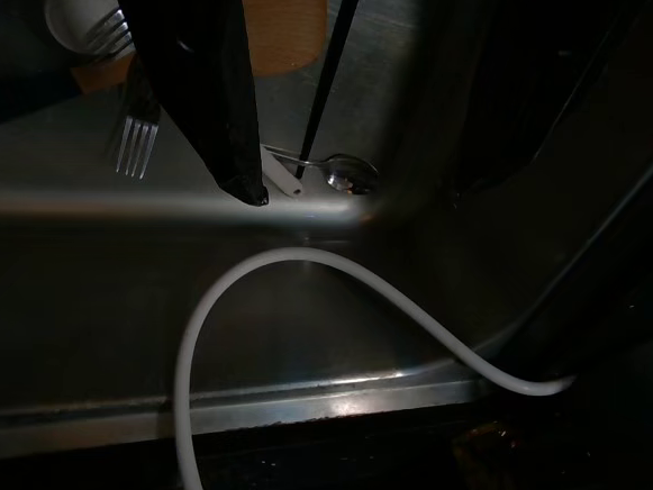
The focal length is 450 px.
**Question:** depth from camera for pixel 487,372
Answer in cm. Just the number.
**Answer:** 34.4

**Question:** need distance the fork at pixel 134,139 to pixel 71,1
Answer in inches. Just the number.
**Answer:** 4.3

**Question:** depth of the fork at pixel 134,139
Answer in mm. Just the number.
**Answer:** 358

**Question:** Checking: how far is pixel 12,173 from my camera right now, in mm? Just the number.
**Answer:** 351

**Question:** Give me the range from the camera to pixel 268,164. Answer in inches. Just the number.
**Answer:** 16.0

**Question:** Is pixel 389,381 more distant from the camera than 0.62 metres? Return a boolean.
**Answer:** False

